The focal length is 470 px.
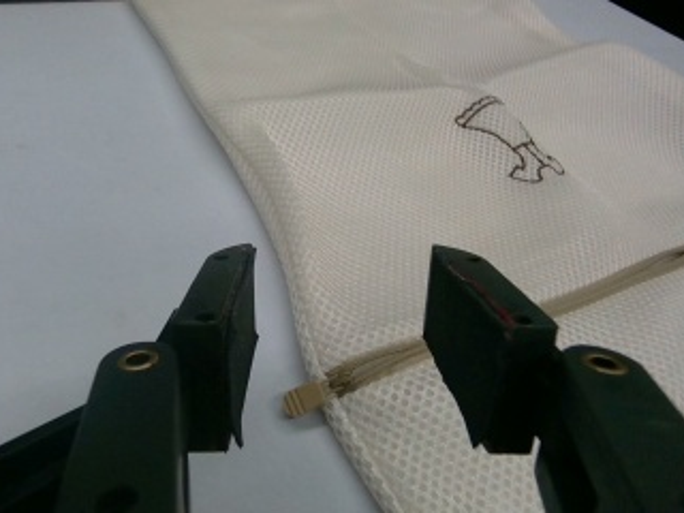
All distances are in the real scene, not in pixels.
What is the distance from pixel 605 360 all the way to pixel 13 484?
0.277 feet

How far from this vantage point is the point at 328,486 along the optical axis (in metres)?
0.17

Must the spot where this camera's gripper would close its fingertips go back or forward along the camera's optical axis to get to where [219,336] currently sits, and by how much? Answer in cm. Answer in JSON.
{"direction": "back", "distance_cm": 4.2}

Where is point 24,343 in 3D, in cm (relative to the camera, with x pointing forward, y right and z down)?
(16.9, -12.4, 3.4)

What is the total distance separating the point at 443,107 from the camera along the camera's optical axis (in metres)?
0.33

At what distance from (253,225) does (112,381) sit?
0.589 ft

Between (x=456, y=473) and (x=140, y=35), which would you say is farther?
(x=140, y=35)

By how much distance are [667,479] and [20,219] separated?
24.5 centimetres

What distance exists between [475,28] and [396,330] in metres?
0.37

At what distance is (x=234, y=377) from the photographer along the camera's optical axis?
78 mm

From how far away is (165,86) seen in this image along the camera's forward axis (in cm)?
29.8

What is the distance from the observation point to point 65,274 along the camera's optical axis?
192 mm

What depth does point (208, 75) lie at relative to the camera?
12.11 inches

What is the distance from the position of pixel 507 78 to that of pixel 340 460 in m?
0.32

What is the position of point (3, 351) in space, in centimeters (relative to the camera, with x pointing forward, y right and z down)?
(16.5, -13.0, 3.7)

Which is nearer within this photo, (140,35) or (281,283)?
(281,283)

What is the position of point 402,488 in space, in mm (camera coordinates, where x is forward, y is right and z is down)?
(165, 21, 82)

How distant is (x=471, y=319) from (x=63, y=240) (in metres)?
0.19

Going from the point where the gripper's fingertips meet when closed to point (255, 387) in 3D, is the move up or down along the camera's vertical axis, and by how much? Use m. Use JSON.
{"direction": "down", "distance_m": 0.045}

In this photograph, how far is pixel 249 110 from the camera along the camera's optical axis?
26.4 centimetres

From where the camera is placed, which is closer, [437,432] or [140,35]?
[437,432]

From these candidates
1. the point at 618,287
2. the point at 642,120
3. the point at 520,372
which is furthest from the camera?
the point at 642,120

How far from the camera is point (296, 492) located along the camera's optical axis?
160 millimetres

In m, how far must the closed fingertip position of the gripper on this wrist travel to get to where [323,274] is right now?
0.10

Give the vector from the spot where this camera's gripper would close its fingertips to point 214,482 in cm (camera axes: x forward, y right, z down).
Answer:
(4.2, -4.2, 7.0)

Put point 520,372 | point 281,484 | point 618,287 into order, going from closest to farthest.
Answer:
point 520,372, point 281,484, point 618,287

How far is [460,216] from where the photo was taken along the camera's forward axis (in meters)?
0.27
